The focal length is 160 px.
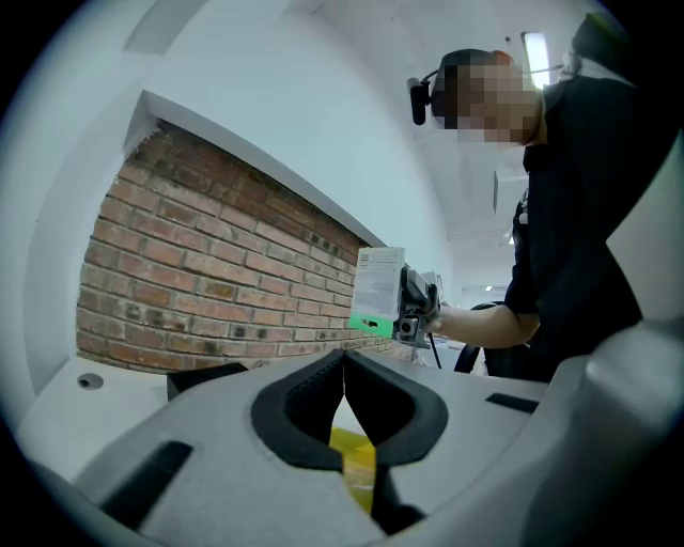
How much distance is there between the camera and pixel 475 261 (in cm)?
348.2

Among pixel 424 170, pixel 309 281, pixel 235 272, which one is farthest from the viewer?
pixel 424 170

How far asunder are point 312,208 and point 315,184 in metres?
0.177

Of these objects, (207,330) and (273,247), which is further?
(273,247)

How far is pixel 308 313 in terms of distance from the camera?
0.666 metres

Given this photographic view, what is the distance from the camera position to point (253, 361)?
18.95 inches

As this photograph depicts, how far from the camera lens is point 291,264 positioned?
60.9cm

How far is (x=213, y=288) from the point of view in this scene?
0.405 metres

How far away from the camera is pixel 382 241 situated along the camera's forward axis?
854 millimetres

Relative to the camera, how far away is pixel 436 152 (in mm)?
1669

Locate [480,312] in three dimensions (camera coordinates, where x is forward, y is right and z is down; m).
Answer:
(0.303, 0.323, 0.093)

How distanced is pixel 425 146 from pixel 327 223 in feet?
6.662

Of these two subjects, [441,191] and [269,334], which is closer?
[269,334]

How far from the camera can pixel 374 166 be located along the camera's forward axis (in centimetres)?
80.6

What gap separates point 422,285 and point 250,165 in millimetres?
596

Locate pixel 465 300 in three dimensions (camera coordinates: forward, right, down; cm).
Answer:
(387.0, 348.1, 79.7)

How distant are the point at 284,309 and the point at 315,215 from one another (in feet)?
1.390

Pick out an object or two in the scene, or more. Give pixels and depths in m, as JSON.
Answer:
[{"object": "package", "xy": [379, 291], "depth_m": 0.220}]
